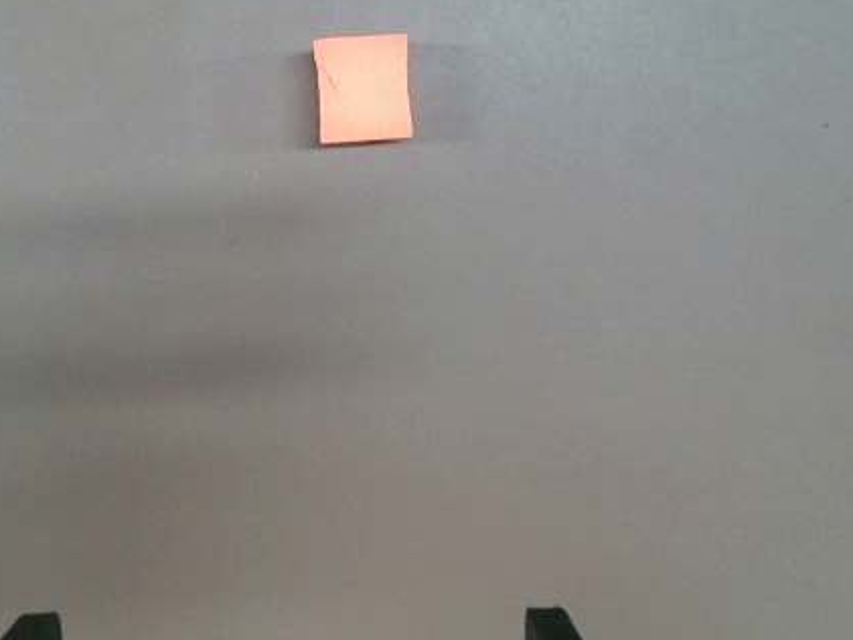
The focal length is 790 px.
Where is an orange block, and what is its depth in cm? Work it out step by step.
Position in the image: (363, 88)
Endpoints: (360, 37), (366, 142)
Apparent size = √((366 − 360)² + (142 − 37)²) = 105 px
Physical size ≈ 6.5 cm
Depth = focal length × physical size ÷ apparent size = 790 × 6.5 ÷ 105 = 48.9 cm
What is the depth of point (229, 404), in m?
0.614
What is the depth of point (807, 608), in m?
0.652
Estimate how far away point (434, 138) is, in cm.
55.5
